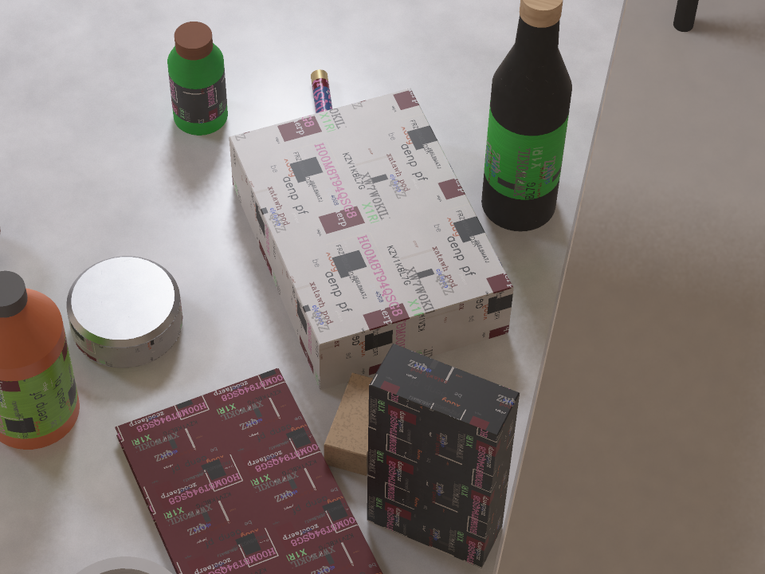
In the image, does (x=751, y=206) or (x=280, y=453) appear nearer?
(x=280, y=453)

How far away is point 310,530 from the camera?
1.326m

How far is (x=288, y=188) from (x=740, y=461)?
93.4 centimetres

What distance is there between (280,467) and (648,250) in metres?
1.114

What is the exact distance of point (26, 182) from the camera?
5.008 ft

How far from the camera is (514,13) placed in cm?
164.7

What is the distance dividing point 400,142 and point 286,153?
9.0cm

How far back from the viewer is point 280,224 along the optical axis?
1428 mm

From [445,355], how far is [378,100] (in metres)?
0.220

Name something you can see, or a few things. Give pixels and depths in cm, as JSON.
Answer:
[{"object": "can", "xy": [124, 312], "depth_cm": 140.8}]

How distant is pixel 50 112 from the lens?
1.571 metres

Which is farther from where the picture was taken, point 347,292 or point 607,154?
point 607,154

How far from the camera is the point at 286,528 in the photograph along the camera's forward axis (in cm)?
132.7

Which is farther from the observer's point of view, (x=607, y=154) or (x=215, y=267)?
(x=607, y=154)

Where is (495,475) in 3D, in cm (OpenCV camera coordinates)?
(7.3, 12.3, 123.1)

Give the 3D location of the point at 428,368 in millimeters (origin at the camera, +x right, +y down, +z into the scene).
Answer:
(29, 52, 1213)

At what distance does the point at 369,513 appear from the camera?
4.379 ft

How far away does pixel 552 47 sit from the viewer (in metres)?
1.362
